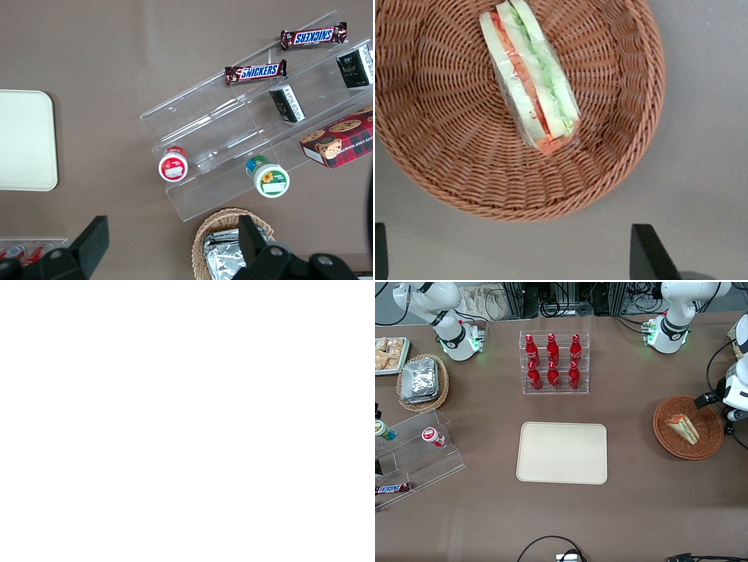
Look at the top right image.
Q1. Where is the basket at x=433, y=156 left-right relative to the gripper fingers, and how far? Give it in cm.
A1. Left: 10.5 centimeters

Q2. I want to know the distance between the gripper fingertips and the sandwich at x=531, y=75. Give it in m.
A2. Roughly 0.202 meters

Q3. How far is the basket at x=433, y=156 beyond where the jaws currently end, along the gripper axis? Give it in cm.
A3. Roughly 28.0 centimeters

